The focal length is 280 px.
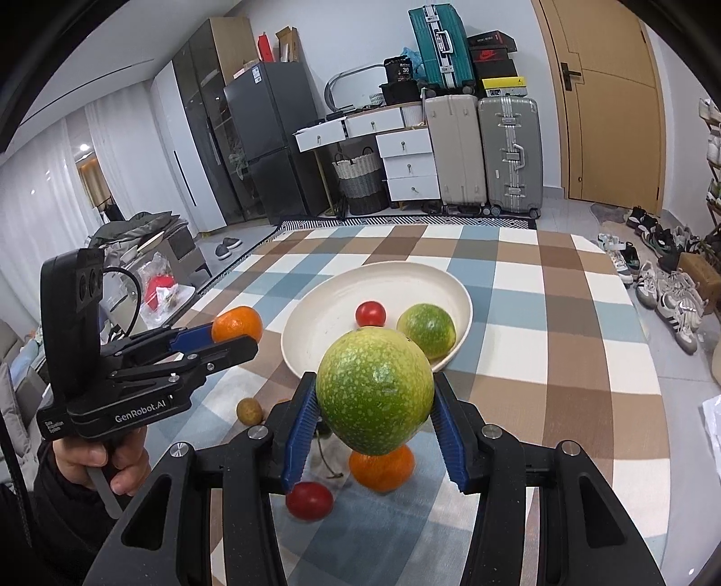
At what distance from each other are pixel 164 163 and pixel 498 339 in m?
4.375

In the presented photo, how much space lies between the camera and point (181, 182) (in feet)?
9.345

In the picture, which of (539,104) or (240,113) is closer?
(539,104)

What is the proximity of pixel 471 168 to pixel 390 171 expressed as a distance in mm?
705

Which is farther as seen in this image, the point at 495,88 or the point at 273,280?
the point at 495,88

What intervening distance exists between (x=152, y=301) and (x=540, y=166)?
247.5cm

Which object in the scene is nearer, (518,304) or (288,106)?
(518,304)

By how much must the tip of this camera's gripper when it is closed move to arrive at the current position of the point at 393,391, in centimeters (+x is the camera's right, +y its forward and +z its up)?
(0.6, -3.2, 0.8)

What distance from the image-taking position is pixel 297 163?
232.1cm

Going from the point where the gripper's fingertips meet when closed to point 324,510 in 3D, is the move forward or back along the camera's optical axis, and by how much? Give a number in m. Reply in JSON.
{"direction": "forward", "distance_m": 0.029}

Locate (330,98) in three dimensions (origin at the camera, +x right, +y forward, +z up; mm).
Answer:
(-449, 2206, 2198)

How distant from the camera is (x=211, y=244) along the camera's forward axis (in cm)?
306.1

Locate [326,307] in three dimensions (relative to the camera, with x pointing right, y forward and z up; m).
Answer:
(-0.062, 0.364, 0.005)

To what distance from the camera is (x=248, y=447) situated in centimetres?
6.8

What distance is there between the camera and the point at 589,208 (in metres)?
1.825

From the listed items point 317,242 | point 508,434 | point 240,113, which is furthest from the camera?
point 240,113

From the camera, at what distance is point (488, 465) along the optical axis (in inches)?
2.61

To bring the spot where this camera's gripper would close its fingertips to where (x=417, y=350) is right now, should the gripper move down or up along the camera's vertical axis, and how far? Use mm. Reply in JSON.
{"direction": "up", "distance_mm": 20}

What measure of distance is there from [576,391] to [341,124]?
8.102 feet

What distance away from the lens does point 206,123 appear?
7.163 ft

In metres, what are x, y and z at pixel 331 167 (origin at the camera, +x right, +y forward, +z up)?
(-0.450, 2.623, 1.519)

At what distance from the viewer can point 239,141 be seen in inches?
91.83

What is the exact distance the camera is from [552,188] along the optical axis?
6.820 ft

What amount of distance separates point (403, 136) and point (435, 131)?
0.283 metres

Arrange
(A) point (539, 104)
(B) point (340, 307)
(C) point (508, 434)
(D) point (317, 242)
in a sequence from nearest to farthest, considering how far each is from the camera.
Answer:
(C) point (508, 434) < (B) point (340, 307) < (D) point (317, 242) < (A) point (539, 104)

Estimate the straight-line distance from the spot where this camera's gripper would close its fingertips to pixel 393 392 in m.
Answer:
0.033

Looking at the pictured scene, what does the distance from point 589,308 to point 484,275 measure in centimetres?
15.5
